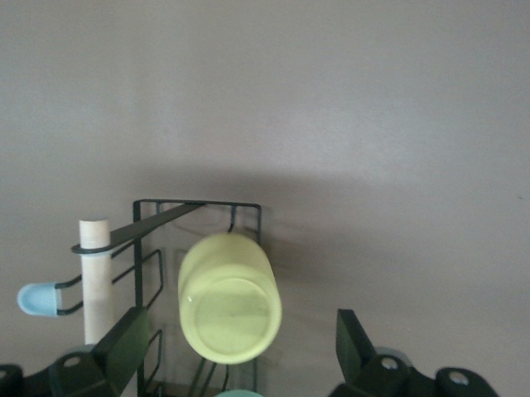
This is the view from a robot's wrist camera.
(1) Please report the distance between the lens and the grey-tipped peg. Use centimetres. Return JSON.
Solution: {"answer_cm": 18.8}
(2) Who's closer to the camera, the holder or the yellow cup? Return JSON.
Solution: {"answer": "yellow cup"}
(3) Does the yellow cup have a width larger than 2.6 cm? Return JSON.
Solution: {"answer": true}
